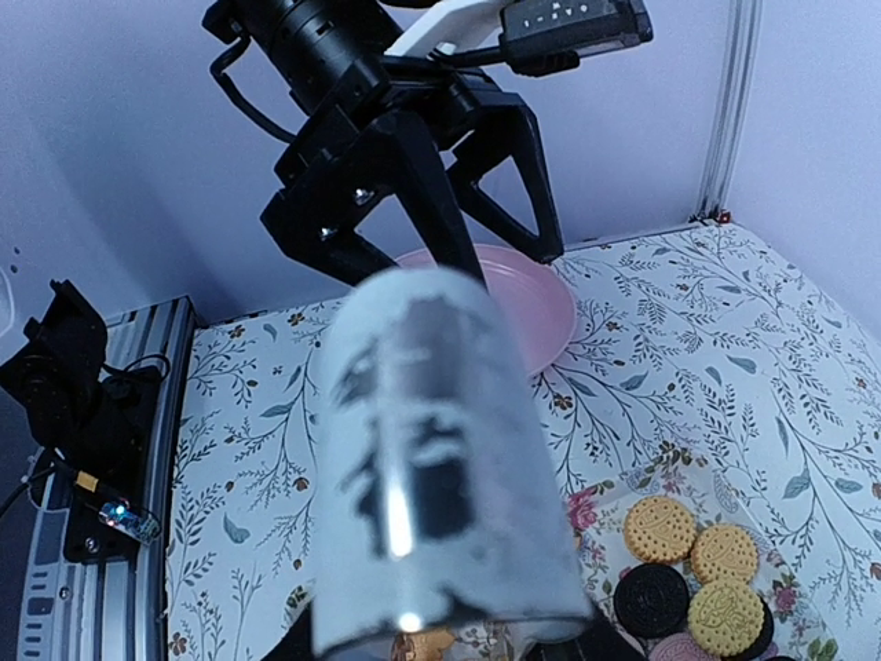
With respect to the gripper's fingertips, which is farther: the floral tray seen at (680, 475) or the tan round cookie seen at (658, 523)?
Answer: the floral tray
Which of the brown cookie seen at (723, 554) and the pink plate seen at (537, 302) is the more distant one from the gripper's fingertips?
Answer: the pink plate
